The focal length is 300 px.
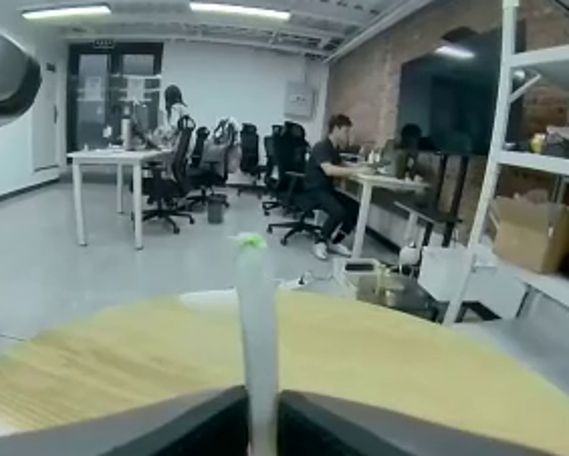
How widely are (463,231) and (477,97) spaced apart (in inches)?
36.19

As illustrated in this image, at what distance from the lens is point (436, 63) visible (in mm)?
1722

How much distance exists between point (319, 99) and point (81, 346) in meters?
4.50

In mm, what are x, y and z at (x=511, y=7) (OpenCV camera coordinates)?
(971, -933, 966)

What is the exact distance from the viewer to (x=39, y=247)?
6.524ft

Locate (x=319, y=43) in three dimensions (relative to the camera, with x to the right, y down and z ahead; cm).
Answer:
(53.0, -266.5, 402.4)

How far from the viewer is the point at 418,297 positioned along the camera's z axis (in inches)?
59.48

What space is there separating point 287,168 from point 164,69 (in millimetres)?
2652

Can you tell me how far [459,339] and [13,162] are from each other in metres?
4.80

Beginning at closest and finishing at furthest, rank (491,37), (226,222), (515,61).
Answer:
(515,61) < (491,37) < (226,222)

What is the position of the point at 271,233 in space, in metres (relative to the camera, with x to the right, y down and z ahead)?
(-0.118, 0.046, 2.759)

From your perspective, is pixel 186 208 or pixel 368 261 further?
pixel 186 208

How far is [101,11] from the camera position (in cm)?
266.3

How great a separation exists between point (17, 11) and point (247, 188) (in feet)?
13.09

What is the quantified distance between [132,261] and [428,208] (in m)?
2.01

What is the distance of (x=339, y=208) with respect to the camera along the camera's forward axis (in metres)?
2.29

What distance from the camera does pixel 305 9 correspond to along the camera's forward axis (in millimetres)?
3140

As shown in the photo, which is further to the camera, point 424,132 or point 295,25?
point 295,25

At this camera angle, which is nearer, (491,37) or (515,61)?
(515,61)

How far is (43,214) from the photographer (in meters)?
2.68

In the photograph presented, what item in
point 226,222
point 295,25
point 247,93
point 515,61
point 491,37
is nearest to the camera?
point 515,61

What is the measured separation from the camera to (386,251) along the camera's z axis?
2738 mm

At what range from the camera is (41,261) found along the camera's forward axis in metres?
1.78
